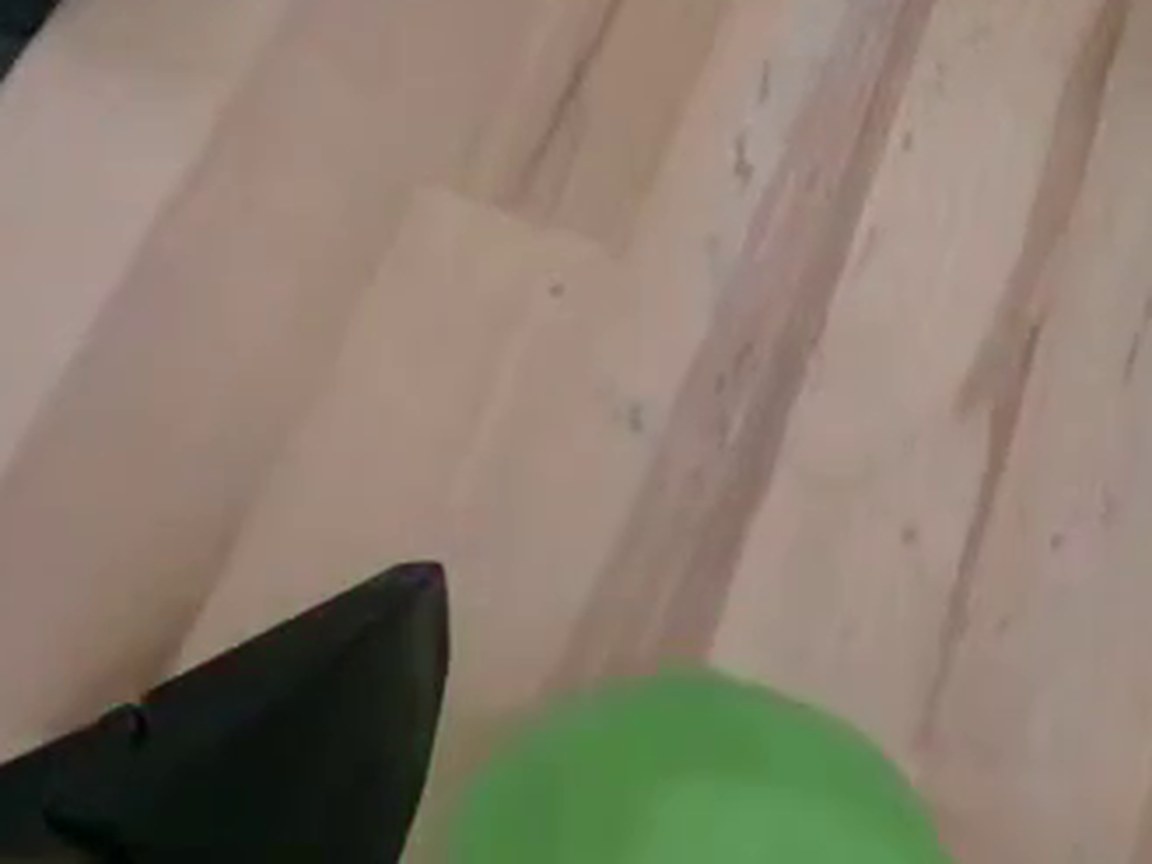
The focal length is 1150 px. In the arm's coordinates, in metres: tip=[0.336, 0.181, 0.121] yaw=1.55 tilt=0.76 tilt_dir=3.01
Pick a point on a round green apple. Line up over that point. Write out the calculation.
Round green apple: at (698, 855)
Going straight down, the gripper lands at: (717, 745)
Error right in the image ≈ -0.004 m
Error up in the image ≈ -0.019 m
Image right, in the arm's axes = (cos(yaw), sin(yaw)) = (cos(1.55), sin(1.55)) = (0.021, 1.000)
Image up, in the arm's axes = (-sin(yaw), cos(yaw)) = (-1.000, 0.021)
Move = error right × image right + error up × image up = -0.004 × (0.021, 1.000) + (-0.019) × (-1.000, 0.021) = (0.019, -0.004) m
New position = tip + move = (0.336, 0.181) + (0.019, -0.004) = (0.355, 0.177) m
Length of the move = √(0.019² + (-0.004)²) = 0.019 m
Lined up already (within 0.02 m)? 0.019 < 0.02, so yes
